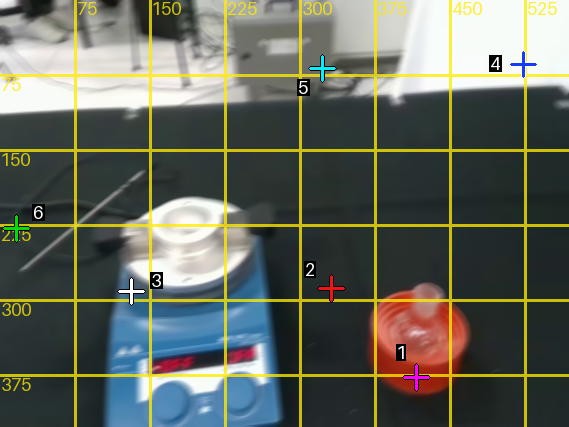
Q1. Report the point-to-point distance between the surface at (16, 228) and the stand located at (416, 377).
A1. 56.4 cm or so.

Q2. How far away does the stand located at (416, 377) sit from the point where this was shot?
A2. The camera is 53.2 cm from the stand located at (416, 377).

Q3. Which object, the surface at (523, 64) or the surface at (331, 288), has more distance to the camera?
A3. Farther: the surface at (523, 64)

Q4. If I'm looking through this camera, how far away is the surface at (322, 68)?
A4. The surface at (322, 68) sits about 240.9 cm away.

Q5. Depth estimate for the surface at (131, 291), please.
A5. Looks like 57.8 cm.

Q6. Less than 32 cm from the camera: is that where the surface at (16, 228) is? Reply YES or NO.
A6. NO

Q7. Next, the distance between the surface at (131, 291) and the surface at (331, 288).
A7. The distance is about 23.3 cm.

